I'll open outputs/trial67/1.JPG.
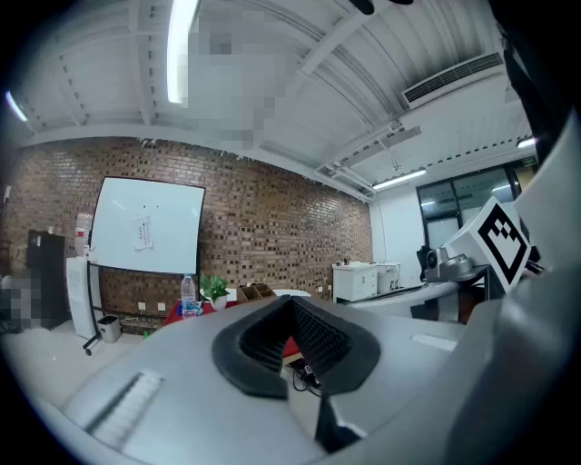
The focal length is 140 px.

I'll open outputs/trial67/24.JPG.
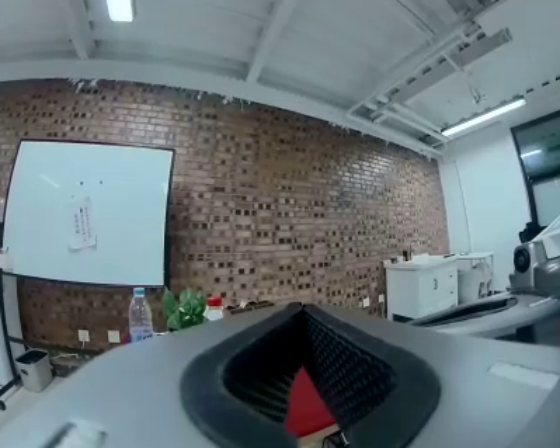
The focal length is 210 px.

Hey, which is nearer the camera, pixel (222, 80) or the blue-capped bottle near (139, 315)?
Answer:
the blue-capped bottle near (139, 315)
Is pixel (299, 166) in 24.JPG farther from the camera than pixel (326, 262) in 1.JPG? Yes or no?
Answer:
no
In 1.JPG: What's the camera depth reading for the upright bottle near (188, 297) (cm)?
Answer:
49 centimeters
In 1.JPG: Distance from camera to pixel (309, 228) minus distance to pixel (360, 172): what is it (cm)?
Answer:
-61 centimeters
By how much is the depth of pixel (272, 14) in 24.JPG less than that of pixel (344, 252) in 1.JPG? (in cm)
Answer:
156 centimeters
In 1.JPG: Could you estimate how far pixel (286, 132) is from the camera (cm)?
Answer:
196 centimeters
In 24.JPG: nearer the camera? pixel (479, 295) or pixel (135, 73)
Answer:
pixel (135, 73)
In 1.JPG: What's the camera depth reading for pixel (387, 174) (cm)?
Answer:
301 centimeters
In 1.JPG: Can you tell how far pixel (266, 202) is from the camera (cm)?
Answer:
201 centimeters
